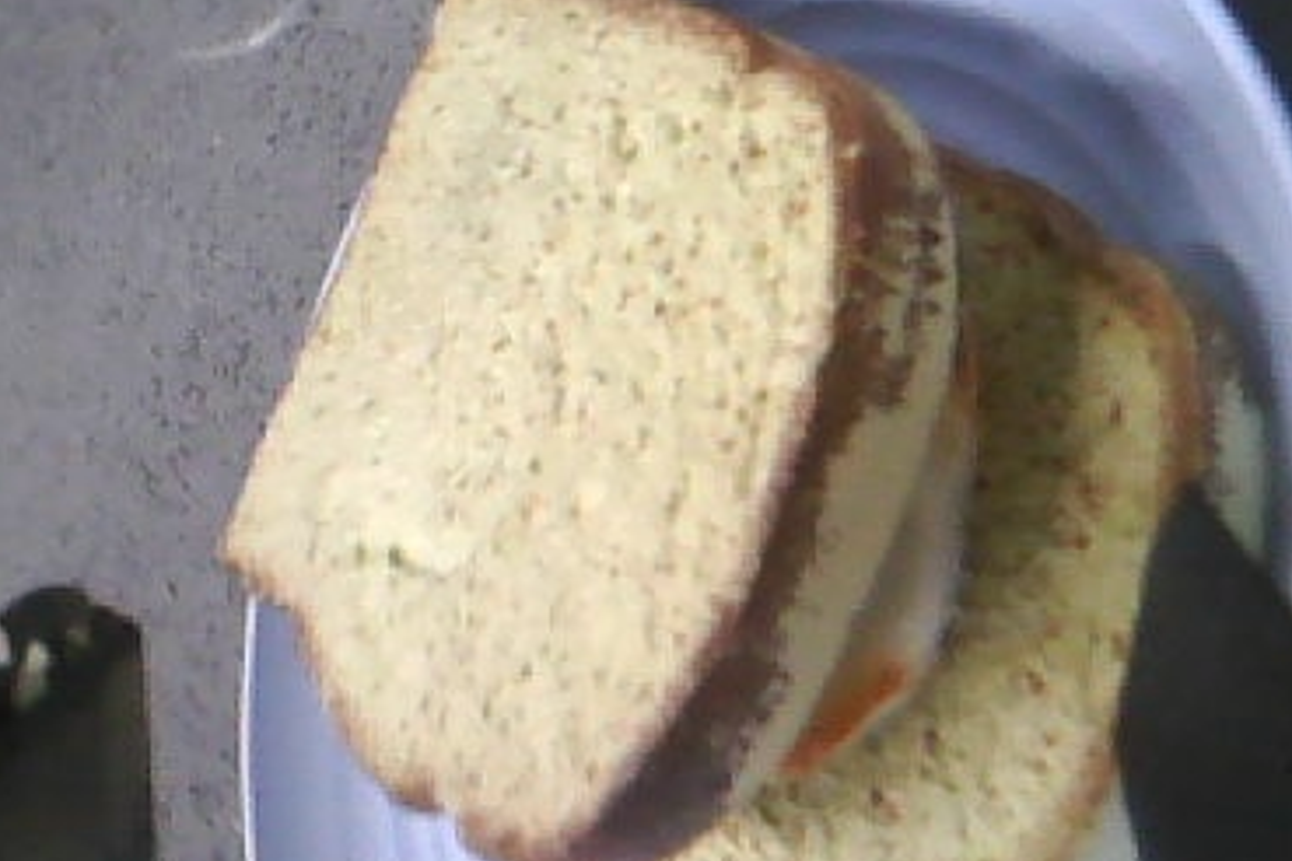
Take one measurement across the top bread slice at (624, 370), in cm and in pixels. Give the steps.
Real size ≈ 10.0 cm
Opposite edges: (447, 811), (760, 35)
Size in the image = sqrt((760 - 447)^2 + (811 - 35)^2) = 837 px
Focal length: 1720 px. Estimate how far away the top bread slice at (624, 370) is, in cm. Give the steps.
Distance from the camera = focal length * real size / size in the image = 1720 * 10.0 / 837 = 20.5 cm
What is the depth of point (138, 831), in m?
0.115
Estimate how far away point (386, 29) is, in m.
0.407
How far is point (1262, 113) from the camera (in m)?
0.174
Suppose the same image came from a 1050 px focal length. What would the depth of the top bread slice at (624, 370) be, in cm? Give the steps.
Distance from the camera = focal length * real size / size in the image = 1050 * 10.0 / 837 = 12.5 cm
